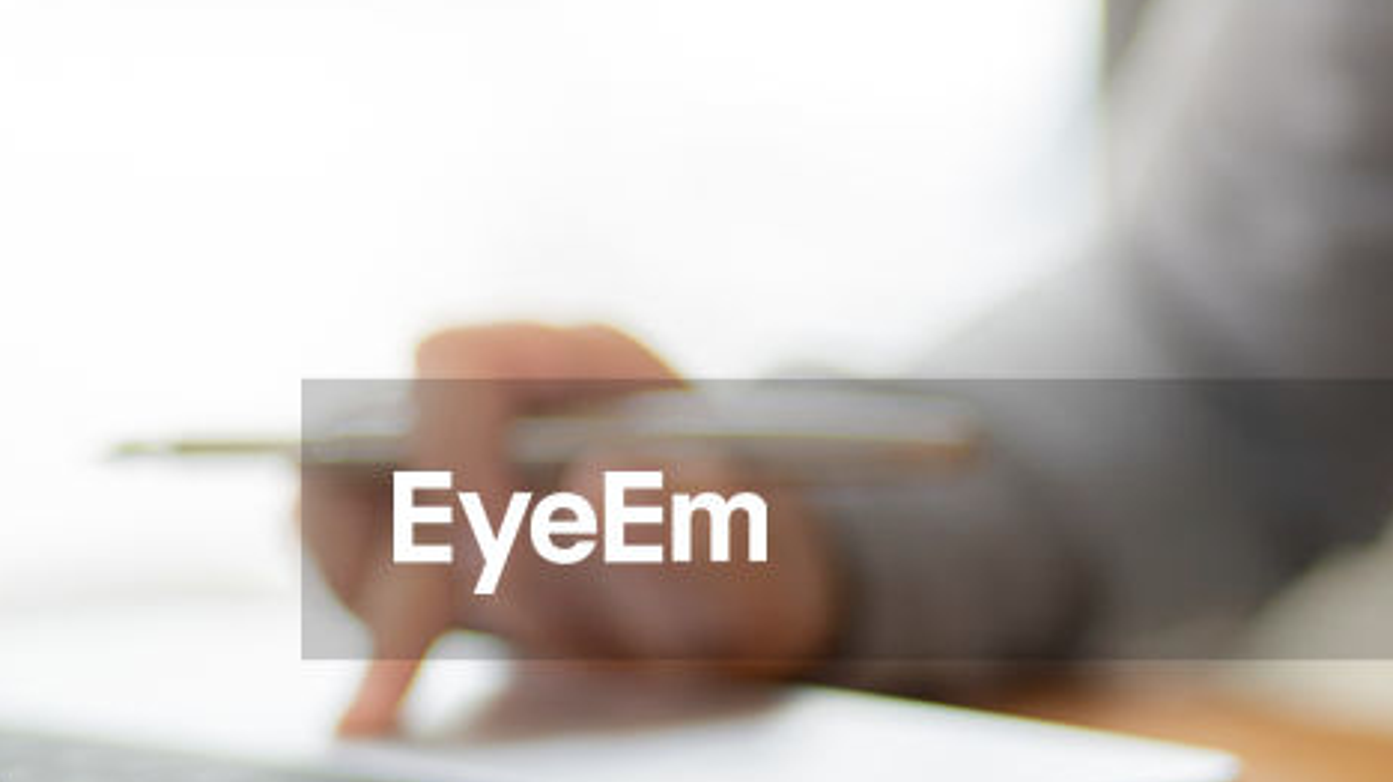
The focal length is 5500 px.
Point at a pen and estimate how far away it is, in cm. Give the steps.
Position in the image: (636, 431)
Opposite edges: (108, 455), (979, 431)
Apparent size = √((979 - 108)² + (455 - 431)²) = 871 px
Real size ≈ 15.8 cm
Distance from the camera = focal length × real size / apparent size = 5500 × 15.8 / 871 = 99.8 cm
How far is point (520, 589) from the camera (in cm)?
96.7
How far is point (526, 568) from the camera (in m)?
0.963
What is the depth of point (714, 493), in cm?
98.3
